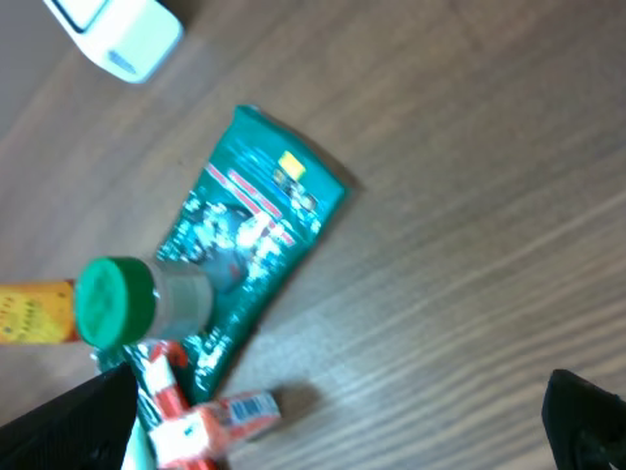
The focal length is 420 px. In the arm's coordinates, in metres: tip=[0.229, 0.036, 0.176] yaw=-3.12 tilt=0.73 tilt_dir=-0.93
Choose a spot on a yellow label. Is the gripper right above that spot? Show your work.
Yellow label: at (26, 315)
Spot straight below the gripper: (484, 332)
Gap right in the picture ~ -0.358 m
Gap up in the picture ~ 0.004 m
Picture right, in the arm's axes = (cos(yaw), sin(yaw)) = (cos(-3.12), sin(-3.12)) = (-1.000, -0.022)
Picture up, in the arm's axes = (-sin(yaw), cos(yaw)) = (0.022, -1.000)
Move = gap right * picture right + gap up * picture up = -0.358 * (-1.000, -0.022) + 0.004 * (0.022, -1.000) = (0.358, 0.004) m
New position = tip + move = (0.229, 0.036) + (0.358, 0.004) = (0.587, 0.040) m
Distance to move = sqrt(0.358**2 + 0.004**2) = 0.358 m
Lined up (within 0.02 m)? 0.358 >= 0.02, so no
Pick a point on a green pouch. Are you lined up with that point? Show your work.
Green pouch: at (268, 195)
Spot straight below the gripper: (484, 332)
Gap right in the picture ~ -0.155 m
Gap up in the picture ~ 0.099 m
Picture right, in the arm's axes = (cos(yaw), sin(yaw)) = (cos(-3.12), sin(-3.12)) = (-1.000, -0.022)
Picture up, in the arm's axes = (-sin(yaw), cos(yaw)) = (0.022, -1.000)
Move = gap right * picture right + gap up * picture up = -0.155 * (-1.000, -0.022) + 0.099 * (0.022, -1.000) = (0.157, -0.096) m
New position = tip + move = (0.229, 0.036) + (0.157, -0.096) = (0.386, -0.060) m
Distance to move = sqrt(0.157**2 + (-0.096)**2) = 0.184 m
Lined up (within 0.02 m)? 0.184 >= 0.02, so no
